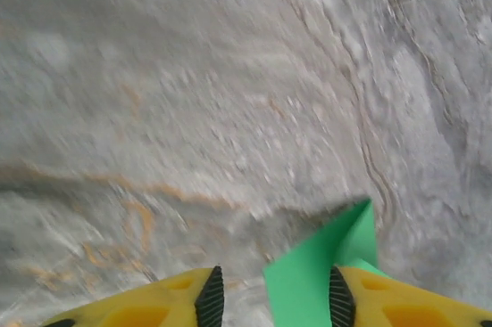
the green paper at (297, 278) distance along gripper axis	0.07 meters.
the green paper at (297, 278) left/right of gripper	Right.
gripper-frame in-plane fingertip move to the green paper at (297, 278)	Right 0.01 meters and down 0.07 meters.
